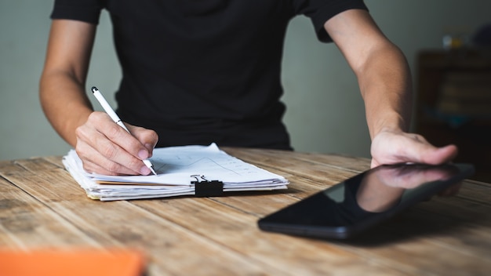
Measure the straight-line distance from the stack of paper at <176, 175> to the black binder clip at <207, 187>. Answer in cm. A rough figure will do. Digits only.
6

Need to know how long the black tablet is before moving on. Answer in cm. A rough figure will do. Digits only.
21

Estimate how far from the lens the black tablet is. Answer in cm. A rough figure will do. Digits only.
89

